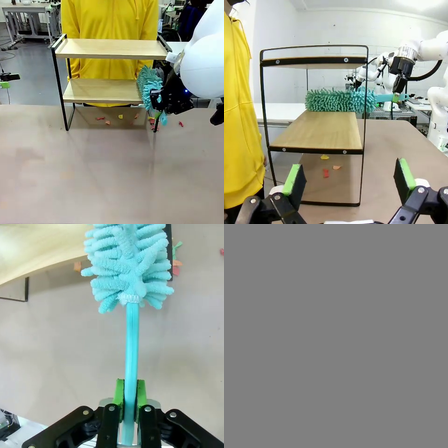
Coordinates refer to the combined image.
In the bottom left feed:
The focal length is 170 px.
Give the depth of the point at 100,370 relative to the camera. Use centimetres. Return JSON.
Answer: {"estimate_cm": 40.4}
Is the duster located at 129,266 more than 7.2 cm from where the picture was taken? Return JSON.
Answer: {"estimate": true}
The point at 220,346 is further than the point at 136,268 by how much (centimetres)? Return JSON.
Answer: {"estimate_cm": 16.8}
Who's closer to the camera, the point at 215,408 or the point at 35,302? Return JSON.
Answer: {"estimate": "point at 215,408"}
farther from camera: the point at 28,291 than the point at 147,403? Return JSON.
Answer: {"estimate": true}
